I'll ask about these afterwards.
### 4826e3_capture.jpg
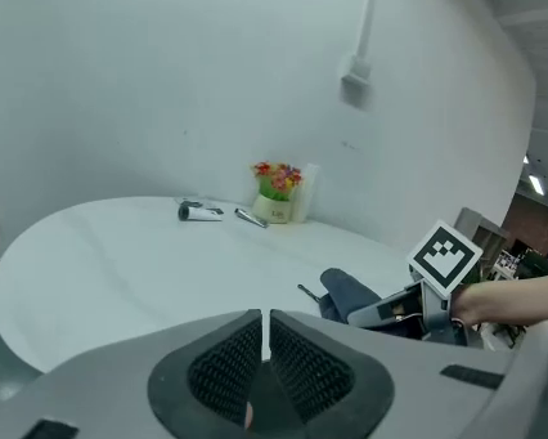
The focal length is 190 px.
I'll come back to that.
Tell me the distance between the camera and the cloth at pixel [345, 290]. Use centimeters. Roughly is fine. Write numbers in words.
thirty centimetres
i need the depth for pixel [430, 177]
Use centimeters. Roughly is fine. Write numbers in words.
eighty-two centimetres
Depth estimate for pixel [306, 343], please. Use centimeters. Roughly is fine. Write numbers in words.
eight centimetres
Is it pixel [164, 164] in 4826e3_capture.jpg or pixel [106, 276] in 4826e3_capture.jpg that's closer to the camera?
pixel [106, 276] in 4826e3_capture.jpg
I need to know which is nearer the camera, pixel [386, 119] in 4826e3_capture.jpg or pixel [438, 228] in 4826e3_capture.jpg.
pixel [438, 228] in 4826e3_capture.jpg
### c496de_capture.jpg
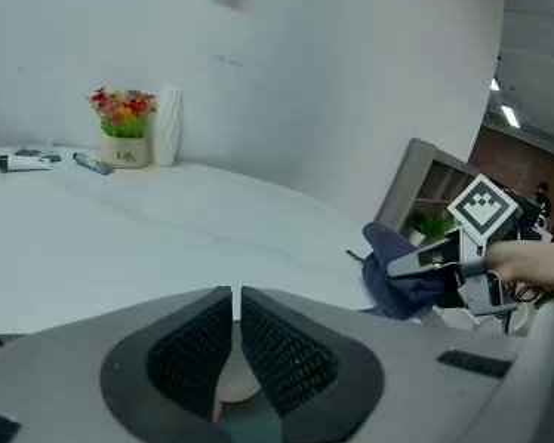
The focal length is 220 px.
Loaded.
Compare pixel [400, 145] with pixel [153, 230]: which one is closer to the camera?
pixel [153, 230]
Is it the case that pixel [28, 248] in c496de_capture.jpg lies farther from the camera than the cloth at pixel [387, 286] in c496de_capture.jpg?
no
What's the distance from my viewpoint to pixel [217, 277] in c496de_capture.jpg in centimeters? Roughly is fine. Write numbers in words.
thirty-one centimetres
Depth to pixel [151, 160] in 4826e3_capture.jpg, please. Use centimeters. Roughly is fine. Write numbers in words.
fifty-nine centimetres
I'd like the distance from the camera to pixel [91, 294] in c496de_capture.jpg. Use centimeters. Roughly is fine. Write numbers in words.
twenty-one centimetres
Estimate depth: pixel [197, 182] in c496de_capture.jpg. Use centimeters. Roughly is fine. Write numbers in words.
fifty-three centimetres
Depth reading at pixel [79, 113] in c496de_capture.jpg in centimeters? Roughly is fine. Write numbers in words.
forty-one centimetres
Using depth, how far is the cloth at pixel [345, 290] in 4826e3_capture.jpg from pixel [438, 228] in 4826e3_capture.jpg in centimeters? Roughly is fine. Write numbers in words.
seventeen centimetres
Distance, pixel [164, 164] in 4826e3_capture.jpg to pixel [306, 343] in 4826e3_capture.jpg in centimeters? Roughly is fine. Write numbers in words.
seventy-one centimetres
